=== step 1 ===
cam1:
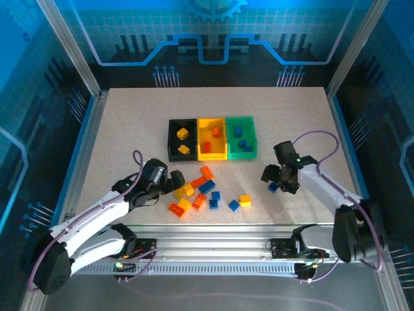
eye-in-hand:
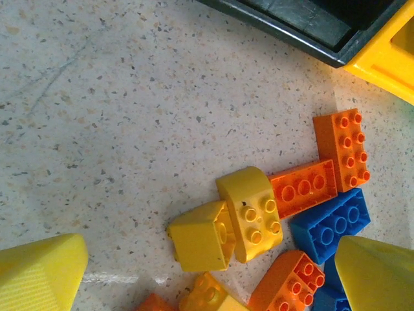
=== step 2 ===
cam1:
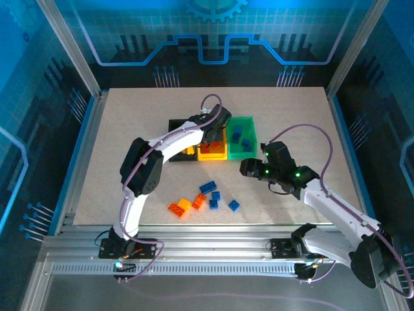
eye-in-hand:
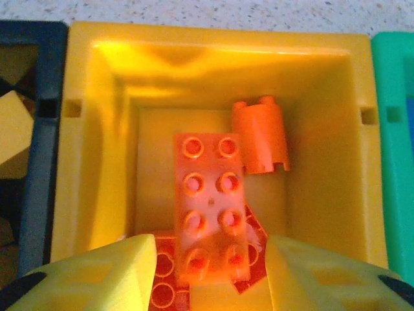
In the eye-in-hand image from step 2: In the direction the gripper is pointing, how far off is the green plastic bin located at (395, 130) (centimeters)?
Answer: 2.4 centimetres
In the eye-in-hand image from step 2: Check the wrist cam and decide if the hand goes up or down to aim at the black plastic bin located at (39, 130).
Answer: Up
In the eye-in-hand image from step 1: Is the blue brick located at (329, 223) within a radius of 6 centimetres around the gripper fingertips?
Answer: No
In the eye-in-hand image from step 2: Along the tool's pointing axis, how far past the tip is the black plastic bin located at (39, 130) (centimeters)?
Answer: 1.6 centimetres
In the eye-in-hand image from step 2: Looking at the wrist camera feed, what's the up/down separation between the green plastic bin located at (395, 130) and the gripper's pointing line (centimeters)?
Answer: 3.8 centimetres up
